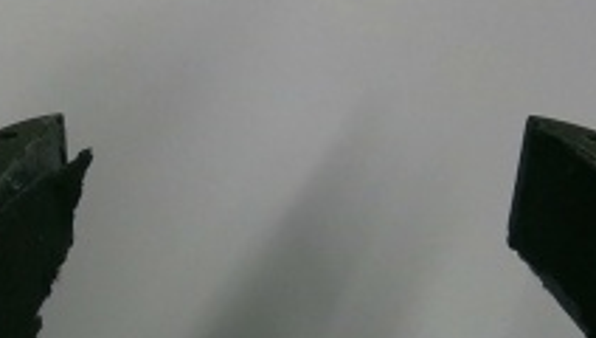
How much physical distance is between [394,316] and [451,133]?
0.058m

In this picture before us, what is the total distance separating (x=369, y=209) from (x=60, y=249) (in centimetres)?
10.0

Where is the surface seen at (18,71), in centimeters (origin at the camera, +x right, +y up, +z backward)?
(-8.3, 2.9, -17.3)

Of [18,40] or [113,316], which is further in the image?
[18,40]

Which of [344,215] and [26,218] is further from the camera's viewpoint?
[344,215]

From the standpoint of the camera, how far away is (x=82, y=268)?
0.506 feet

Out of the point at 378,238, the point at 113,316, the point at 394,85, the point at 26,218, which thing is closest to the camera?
the point at 26,218

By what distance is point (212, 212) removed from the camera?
16.6cm

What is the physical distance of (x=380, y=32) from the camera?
0.199m

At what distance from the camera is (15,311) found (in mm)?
76

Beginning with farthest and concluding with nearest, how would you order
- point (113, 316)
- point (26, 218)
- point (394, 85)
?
point (394, 85), point (113, 316), point (26, 218)

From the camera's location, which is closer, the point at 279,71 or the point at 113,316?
the point at 113,316

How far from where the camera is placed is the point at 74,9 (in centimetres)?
18.4

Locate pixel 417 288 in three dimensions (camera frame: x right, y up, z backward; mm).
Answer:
(31, -31, -168)

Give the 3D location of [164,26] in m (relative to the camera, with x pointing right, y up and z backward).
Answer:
(-0.042, 0.045, -0.187)

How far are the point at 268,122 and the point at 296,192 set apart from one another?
23mm

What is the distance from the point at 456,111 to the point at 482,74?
0.057 feet

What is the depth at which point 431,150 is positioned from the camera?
7.28 inches

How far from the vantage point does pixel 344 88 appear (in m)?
0.189

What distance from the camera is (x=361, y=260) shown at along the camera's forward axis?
168 millimetres

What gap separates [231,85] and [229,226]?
4.4cm

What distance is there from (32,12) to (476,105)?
14.2cm

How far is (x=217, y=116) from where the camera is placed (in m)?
0.178
